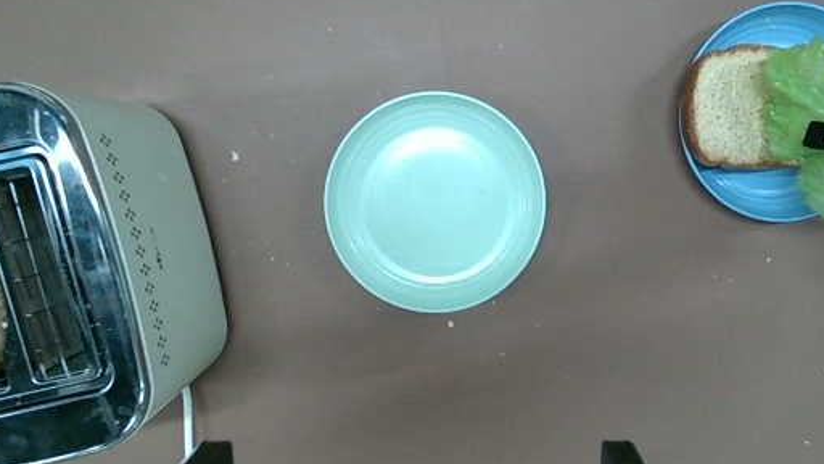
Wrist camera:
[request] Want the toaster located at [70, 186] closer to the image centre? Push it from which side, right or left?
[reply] Left
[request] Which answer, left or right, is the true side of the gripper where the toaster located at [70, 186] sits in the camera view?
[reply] Left
